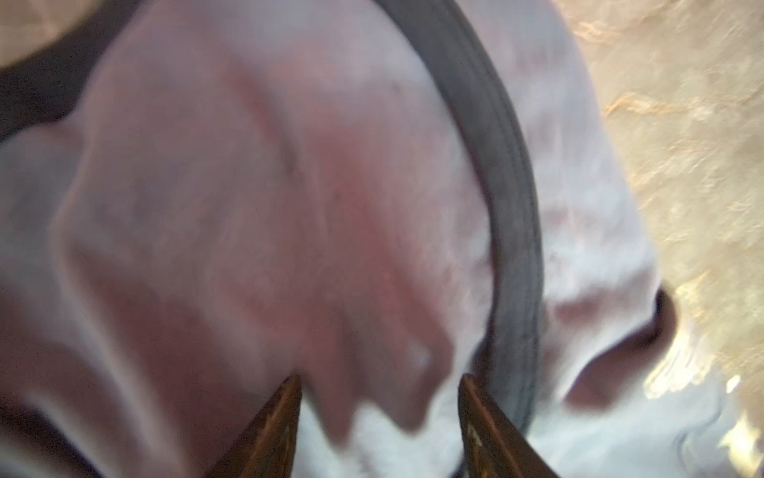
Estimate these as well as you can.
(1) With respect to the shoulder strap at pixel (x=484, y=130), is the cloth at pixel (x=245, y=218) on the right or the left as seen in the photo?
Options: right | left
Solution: left
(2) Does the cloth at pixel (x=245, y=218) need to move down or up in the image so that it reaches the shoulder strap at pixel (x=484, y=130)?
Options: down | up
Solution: up
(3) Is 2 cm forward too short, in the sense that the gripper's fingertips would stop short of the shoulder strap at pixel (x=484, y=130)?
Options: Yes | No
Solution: Yes
